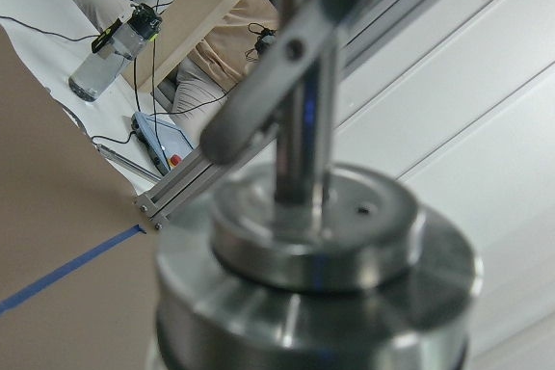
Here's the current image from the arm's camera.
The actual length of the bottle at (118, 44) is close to twenty-four centimetres.
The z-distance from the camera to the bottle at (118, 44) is ninety-one centimetres.
